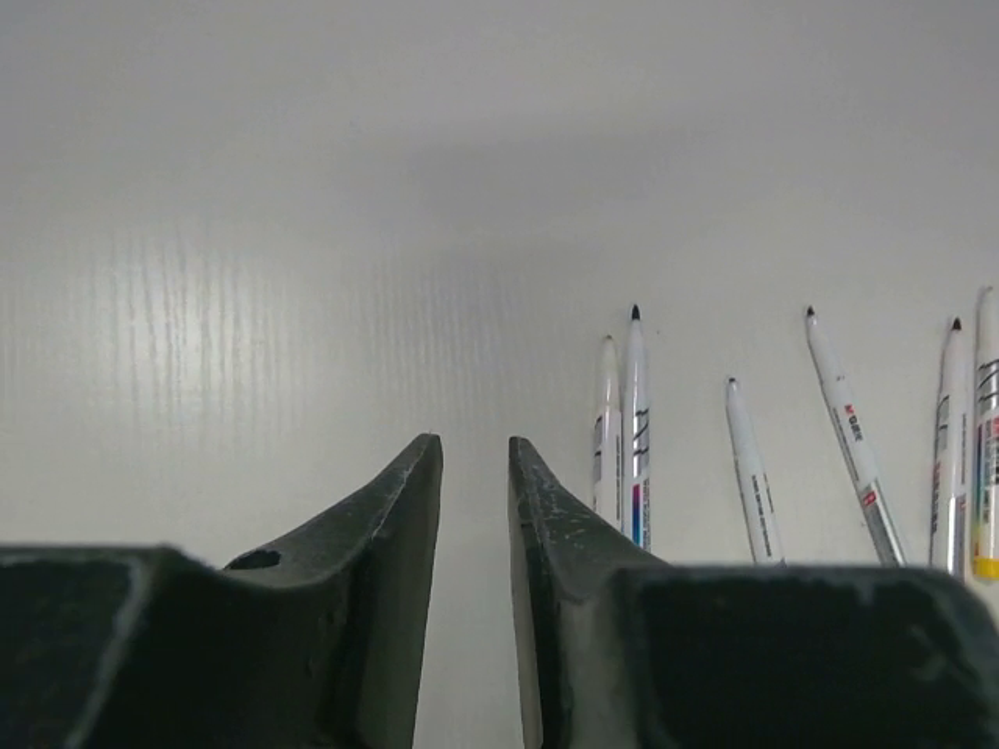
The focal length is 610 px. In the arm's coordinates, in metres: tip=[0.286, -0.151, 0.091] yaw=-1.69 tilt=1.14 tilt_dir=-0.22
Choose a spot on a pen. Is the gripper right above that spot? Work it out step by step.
Pen: at (859, 456)
Where the gripper would land: (462, 482)
Gap right in the picture ≈ 0.161 m
Gap up in the picture ≈ 0.013 m
Picture right, in the arm's axes = (cos(yaw), sin(yaw)) = (cos(-1.69), sin(-1.69)) = (-0.119, -0.993)
Picture up, in the arm's axes = (-sin(yaw), cos(yaw)) = (0.993, -0.119)
Move = gap right × picture right + gap up × picture up = 0.161 × (-0.119, -0.993) + 0.013 × (0.993, -0.119) = (-0.006, -0.161) m
Target = tip + move = (0.286, -0.151) + (-0.006, -0.161) = (0.280, -0.312) m
Distance to move = √((-0.006)² + (-0.161)²) = 0.161 m
Lined up (within 0.02 m)? 0.161 ≥ 0.02, so no
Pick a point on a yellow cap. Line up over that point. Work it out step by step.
Yellow cap: at (987, 568)
Where the gripper would land: (462, 482)
Gap right in the picture ≈ 0.215 m
Gap up in the picture ≈ -0.032 m
Picture right, in the arm's axes = (cos(yaw), sin(yaw)) = (cos(-1.69), sin(-1.69)) = (-0.119, -0.993)
Picture up, in the arm's axes = (-sin(yaw), cos(yaw)) = (0.993, -0.119)
Move = gap right × picture right + gap up × picture up = 0.215 × (-0.119, -0.993) + (-0.032) × (0.993, -0.119) = (-0.057, -0.210) m
Target = tip + move = (0.286, -0.151) + (-0.057, -0.210) = (0.229, -0.361) m
Distance to move = √((-0.057)² + (-0.210)²) = 0.218 m
Lined up before moving (within 0.02 m)? 0.218 ≥ 0.02, so no
